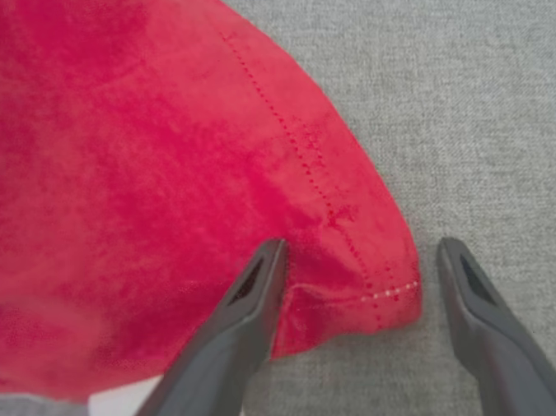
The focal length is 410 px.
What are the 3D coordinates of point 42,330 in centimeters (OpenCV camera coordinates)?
(-5.1, 2.7, 10.3)

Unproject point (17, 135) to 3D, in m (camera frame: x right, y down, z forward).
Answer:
(-0.065, -0.019, 0.119)

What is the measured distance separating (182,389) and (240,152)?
0.058 metres

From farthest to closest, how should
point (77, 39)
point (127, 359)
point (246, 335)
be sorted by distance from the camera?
point (77, 39) > point (127, 359) > point (246, 335)

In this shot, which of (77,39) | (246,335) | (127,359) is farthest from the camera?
(77,39)

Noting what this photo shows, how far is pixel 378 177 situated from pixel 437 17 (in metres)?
0.067

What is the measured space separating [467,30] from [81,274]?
0.129 meters

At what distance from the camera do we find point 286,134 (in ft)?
0.344

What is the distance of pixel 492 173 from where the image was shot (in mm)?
101

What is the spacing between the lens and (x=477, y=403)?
8.3 centimetres

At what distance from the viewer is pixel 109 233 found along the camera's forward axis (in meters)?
0.109

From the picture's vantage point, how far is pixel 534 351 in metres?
0.063

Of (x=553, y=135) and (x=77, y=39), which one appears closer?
(x=553, y=135)

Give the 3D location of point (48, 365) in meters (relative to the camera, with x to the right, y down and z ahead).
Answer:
(-0.049, 0.035, 0.101)

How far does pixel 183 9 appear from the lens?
119 millimetres

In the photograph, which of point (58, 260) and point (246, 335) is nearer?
point (246, 335)

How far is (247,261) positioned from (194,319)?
0.018 metres

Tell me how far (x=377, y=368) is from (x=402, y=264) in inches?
0.96

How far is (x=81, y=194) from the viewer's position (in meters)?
0.113

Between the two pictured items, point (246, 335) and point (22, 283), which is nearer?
point (246, 335)

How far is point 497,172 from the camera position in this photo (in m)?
0.101

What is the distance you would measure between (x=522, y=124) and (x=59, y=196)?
4.89 inches

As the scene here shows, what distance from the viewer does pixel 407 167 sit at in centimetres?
10.6
